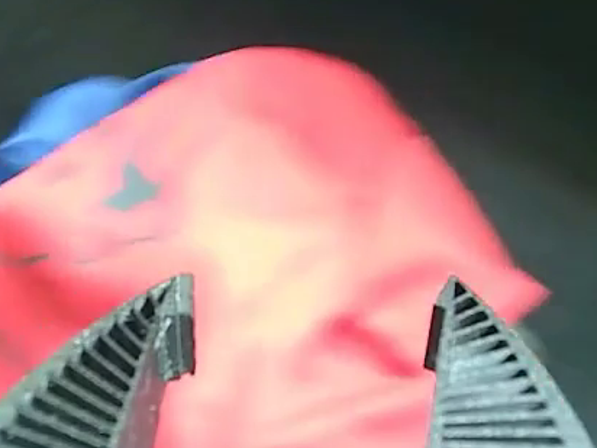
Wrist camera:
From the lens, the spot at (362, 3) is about 409 millimetres away.
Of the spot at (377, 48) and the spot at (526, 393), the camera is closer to the spot at (526, 393).
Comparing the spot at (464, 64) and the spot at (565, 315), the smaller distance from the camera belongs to the spot at (565, 315).
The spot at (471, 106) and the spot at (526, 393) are 302 millimetres apart.
